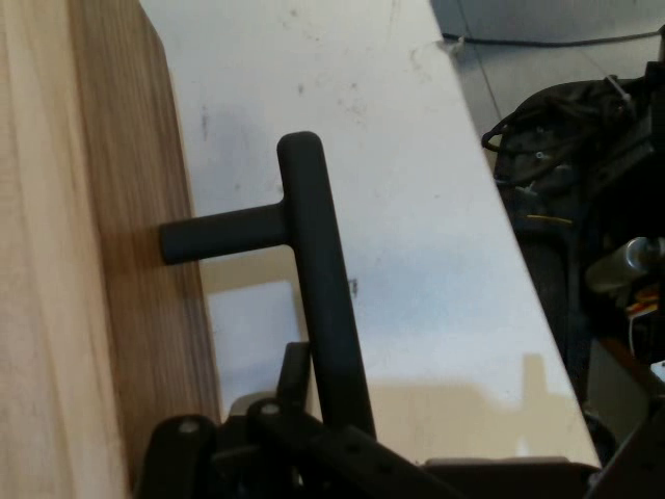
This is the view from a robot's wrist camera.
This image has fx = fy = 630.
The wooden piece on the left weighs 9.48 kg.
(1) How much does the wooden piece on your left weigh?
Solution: 9.48 kg
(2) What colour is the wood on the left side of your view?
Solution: The wood is brown, with a lighter tan part at the far left.
(3) Tell me how far it is between the point located at (317, 282) and the point at (512, 449).
Solution: 11.6 cm.
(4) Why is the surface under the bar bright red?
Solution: It isn't red; it's white.
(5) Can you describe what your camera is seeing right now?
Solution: A black bar-shaped handle with a post touching the side of a piece of wood, above a white surface, with dark gripper parts at the bottom and dark clutter on the right.
